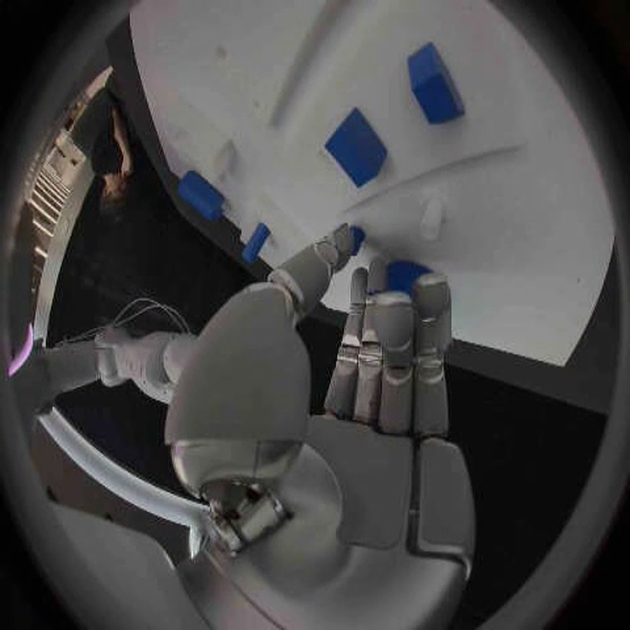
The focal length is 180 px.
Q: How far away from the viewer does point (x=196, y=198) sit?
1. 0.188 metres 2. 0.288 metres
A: 1
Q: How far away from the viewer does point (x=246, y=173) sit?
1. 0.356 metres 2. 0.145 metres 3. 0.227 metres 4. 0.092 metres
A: 2
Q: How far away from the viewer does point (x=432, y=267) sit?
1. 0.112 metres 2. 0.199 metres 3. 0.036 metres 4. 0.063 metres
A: 1
